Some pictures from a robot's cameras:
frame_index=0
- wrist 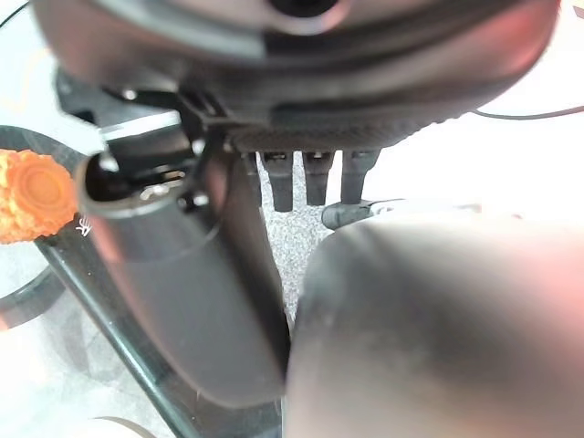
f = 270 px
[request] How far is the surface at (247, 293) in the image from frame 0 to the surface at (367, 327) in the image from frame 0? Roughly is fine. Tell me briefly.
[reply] Approximately 46 millimetres.
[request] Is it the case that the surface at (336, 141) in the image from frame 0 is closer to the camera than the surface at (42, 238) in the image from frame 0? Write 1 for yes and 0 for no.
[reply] 1
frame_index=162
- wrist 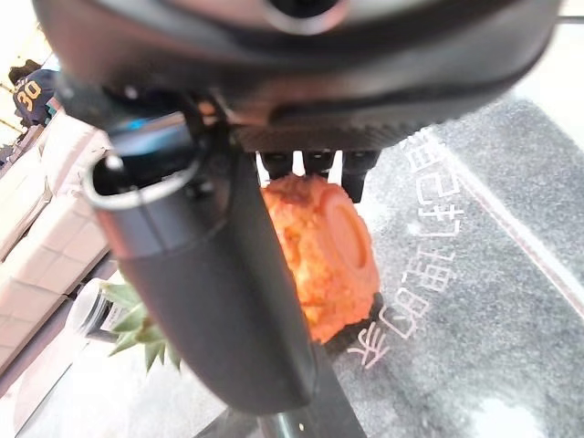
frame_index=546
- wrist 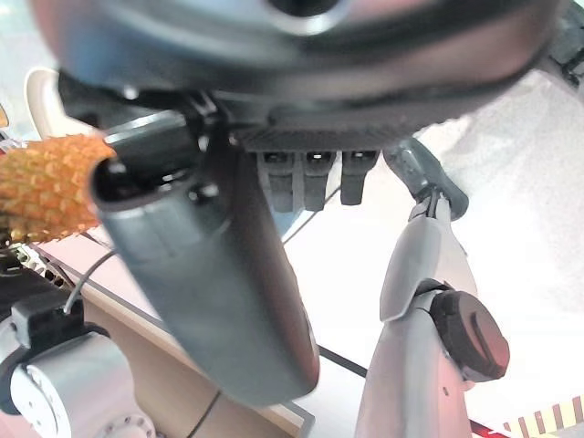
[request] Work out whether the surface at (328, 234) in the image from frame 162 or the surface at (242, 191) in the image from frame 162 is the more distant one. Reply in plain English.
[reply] The surface at (328, 234) in the image from frame 162, I'd say.
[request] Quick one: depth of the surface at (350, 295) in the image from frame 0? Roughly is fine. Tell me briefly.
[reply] Its depth is about 99 millimetres.
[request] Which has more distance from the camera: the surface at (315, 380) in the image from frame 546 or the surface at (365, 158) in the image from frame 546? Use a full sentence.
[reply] The farther one is the surface at (365, 158) in the image from frame 546.
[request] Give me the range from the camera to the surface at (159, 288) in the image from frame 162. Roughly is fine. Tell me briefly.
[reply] Maybe 47 millimetres.
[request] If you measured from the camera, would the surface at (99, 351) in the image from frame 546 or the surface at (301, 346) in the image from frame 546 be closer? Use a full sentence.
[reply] It looks like the surface at (301, 346) in the image from frame 546 is nearer.
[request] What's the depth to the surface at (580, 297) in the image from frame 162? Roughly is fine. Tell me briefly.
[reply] Looks like 101 millimetres.
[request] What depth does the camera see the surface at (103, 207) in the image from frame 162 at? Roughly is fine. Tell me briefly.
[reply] I'd estimate 42 millimetres.
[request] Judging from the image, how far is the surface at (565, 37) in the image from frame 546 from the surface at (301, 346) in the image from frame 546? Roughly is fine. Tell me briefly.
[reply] They're about 453 millimetres apart.
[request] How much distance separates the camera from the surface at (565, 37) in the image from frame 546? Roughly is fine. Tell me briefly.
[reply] About 299 millimetres from the camera.
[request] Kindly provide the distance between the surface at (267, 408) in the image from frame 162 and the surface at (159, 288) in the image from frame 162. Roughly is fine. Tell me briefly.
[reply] It comes to 42 millimetres.
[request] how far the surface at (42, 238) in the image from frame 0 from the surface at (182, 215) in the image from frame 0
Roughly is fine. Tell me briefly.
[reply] 370 millimetres or so.
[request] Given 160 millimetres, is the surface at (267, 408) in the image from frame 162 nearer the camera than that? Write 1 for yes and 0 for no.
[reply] 1
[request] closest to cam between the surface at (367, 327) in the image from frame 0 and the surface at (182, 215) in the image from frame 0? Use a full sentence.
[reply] The surface at (182, 215) in the image from frame 0 sits closer.
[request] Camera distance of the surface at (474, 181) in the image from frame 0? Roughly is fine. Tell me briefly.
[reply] I'd estimate 528 millimetres.
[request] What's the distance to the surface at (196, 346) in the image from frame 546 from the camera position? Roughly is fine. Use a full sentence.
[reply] The camera is 62 millimetres from the surface at (196, 346) in the image from frame 546.
